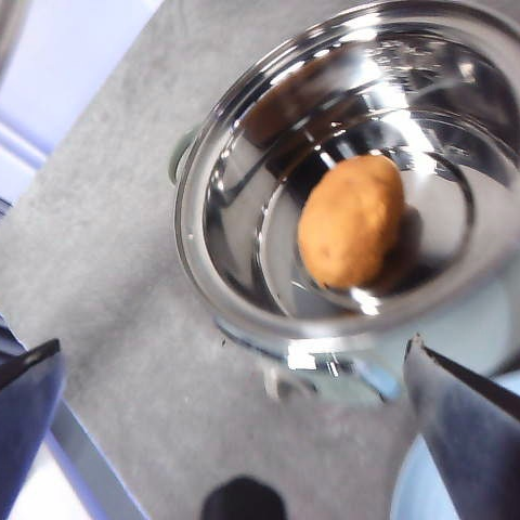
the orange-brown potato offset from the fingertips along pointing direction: 18 cm.
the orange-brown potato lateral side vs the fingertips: Right.
